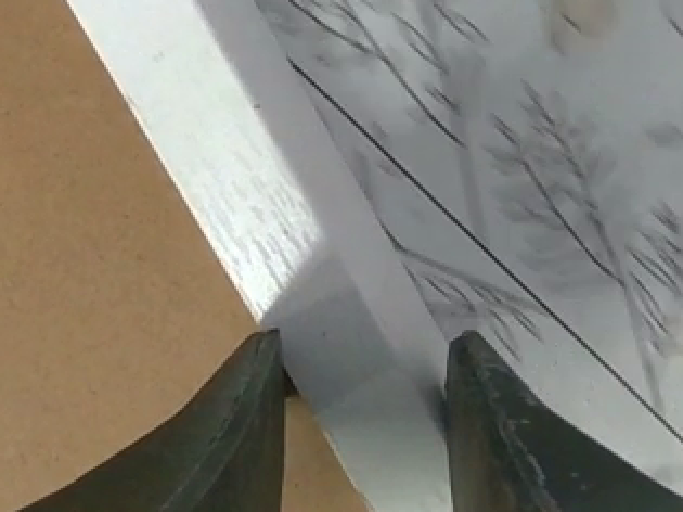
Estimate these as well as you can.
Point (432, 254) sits sixteen centimetres from the camera.
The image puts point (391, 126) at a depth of sixteen centimetres.
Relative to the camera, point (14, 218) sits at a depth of sixteen centimetres.
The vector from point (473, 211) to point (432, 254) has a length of one centimetre.
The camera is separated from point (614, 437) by sixteen centimetres.
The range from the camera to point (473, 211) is sixteen centimetres.
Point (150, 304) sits sixteen centimetres from the camera.
